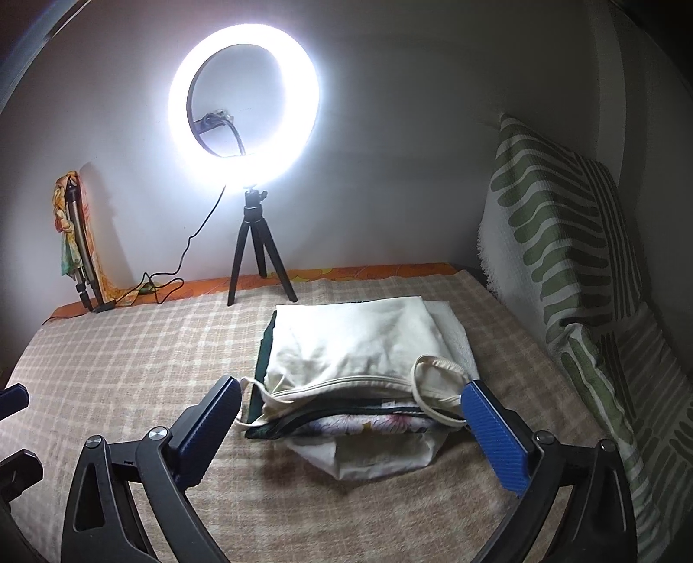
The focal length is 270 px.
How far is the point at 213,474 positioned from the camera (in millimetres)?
207

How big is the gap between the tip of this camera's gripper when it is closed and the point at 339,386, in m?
0.127

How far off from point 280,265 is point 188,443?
41.6cm

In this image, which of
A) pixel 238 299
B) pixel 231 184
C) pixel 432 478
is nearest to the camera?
pixel 432 478

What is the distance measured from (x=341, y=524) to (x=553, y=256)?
23.38 inches

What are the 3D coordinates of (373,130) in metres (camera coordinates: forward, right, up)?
(0.441, 0.048, 0.326)

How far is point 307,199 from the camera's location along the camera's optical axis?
0.504 metres

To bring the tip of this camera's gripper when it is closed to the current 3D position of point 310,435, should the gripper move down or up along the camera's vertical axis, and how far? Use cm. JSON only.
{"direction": "down", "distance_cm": 9.2}

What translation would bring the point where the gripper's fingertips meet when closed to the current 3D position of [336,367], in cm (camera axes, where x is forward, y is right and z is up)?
(13.5, -1.3, -3.2)

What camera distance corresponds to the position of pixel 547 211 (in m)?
0.443

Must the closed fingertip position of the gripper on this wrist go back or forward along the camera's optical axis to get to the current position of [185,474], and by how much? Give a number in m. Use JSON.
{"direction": "back", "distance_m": 0.074}

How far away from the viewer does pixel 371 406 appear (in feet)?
0.830

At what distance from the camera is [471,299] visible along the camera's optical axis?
1.747ft

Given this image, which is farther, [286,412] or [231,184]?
[231,184]

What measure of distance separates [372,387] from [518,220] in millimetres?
526

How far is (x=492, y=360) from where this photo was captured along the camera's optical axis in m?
0.376

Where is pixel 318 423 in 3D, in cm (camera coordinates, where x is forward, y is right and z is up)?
(23.0, -2.7, -11.6)

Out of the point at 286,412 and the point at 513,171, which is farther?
the point at 513,171

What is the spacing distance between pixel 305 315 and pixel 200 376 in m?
0.179

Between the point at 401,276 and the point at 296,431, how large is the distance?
1.465 ft

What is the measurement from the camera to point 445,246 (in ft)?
2.129

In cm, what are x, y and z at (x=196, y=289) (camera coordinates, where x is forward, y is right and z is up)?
(50.5, -32.4, 2.1)

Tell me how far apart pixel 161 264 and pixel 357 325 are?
48.0 centimetres

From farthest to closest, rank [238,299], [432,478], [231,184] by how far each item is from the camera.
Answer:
1. [238,299]
2. [231,184]
3. [432,478]

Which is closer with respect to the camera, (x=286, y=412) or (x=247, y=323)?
(x=286, y=412)

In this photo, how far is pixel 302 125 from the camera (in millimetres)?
286

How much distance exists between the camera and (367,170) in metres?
0.496
